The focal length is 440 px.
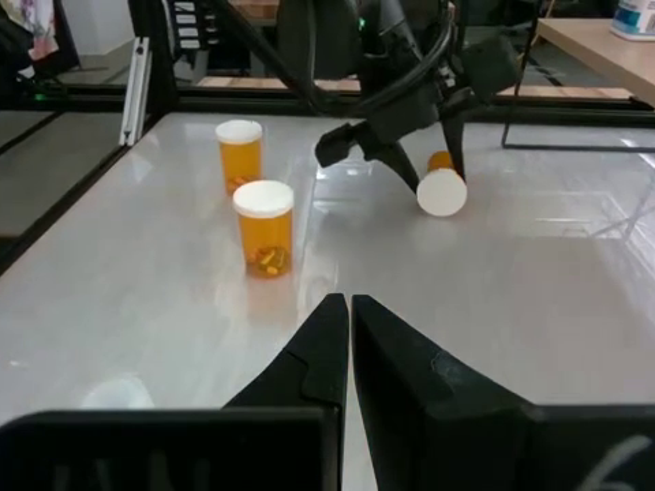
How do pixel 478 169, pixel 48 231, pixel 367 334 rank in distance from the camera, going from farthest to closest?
pixel 478 169 > pixel 48 231 > pixel 367 334

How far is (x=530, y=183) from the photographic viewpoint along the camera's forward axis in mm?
489

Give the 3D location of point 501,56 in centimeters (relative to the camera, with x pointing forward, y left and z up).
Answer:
(34.6, -13.5, 14.7)

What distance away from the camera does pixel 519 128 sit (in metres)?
0.61

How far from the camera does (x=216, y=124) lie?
62.2 cm

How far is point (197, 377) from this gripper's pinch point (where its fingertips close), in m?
0.21

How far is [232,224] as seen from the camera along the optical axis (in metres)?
0.42

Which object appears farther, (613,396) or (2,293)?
(2,293)

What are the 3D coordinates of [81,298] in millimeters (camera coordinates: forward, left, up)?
(337, 192, -41)

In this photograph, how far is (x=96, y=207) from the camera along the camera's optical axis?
445 mm

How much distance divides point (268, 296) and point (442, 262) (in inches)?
5.91

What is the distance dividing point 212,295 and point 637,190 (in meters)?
0.45

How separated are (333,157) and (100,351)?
24.7cm

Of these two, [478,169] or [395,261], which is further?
[478,169]

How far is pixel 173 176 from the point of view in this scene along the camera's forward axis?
1.634 feet

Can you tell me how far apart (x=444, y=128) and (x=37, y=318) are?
14.04 inches

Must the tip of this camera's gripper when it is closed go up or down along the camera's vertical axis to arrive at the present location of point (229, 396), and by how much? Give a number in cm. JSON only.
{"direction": "down", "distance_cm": 7.5}

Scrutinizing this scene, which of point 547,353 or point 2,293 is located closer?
point 547,353

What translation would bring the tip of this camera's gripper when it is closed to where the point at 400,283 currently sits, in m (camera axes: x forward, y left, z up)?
(0.248, -0.051, -0.012)

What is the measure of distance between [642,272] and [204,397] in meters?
0.36

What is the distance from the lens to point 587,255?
38.7 cm

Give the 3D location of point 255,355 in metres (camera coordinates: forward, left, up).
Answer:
(0.297, 0.048, -0.074)

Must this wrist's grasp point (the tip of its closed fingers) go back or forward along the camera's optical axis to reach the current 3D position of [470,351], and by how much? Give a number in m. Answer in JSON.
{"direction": "forward", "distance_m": 0.192}

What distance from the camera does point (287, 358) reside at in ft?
0.24

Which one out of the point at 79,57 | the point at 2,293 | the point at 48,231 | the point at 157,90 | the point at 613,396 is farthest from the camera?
the point at 79,57

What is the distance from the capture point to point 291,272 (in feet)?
1.21

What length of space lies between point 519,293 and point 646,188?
254 millimetres
